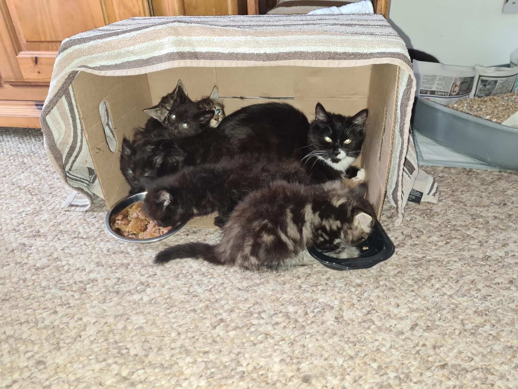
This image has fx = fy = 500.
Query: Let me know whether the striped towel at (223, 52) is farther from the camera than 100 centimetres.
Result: No.
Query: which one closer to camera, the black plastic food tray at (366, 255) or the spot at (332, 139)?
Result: The black plastic food tray at (366, 255).
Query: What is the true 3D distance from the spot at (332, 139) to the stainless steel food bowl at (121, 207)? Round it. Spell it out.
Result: Thirty-eight centimetres.
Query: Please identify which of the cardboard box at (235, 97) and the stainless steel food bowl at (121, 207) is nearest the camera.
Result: The stainless steel food bowl.
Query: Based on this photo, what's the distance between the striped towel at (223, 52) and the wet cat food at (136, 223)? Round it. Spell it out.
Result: Thirty-one centimetres.
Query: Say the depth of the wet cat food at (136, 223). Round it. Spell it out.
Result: Eighty-one centimetres.
